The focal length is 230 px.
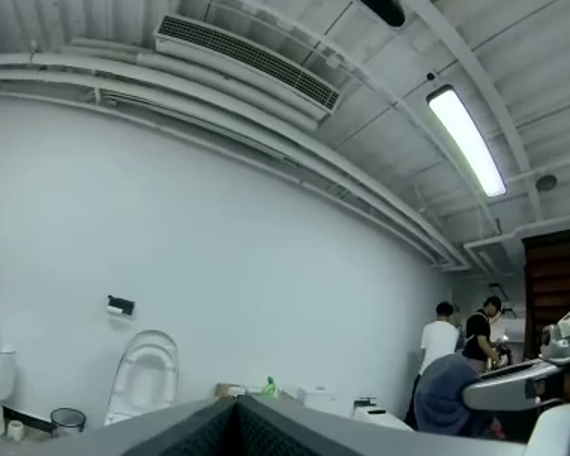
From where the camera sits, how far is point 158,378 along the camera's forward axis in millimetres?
967

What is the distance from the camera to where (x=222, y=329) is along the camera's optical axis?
1478 millimetres

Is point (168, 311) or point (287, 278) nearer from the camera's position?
point (168, 311)

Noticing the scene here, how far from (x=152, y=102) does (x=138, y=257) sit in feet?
4.072

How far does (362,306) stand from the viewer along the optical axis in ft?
7.591

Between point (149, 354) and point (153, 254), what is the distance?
2.265 ft

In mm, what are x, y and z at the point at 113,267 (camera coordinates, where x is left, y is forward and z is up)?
(1126, 1212, -215)

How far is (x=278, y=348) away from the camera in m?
1.666

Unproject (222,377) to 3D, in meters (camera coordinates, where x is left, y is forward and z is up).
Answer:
(0.425, 1.359, -1.079)

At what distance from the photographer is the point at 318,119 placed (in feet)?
5.816

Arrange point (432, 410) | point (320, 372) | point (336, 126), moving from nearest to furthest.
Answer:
point (432, 410)
point (320, 372)
point (336, 126)

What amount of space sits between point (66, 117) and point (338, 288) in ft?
9.421

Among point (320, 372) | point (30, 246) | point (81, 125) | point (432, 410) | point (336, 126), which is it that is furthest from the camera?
point (336, 126)

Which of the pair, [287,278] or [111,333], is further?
[287,278]

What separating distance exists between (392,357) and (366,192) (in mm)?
1959

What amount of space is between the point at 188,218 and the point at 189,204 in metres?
0.112

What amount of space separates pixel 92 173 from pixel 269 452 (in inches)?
76.22

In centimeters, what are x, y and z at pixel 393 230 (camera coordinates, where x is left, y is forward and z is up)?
(-128.8, 269.0, 0.9)

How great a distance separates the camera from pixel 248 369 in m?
1.480

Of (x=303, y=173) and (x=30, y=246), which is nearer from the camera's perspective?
(x=30, y=246)

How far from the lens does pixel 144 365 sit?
0.964 metres

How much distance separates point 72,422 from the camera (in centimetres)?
64.0

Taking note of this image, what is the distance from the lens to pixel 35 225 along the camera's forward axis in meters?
0.996
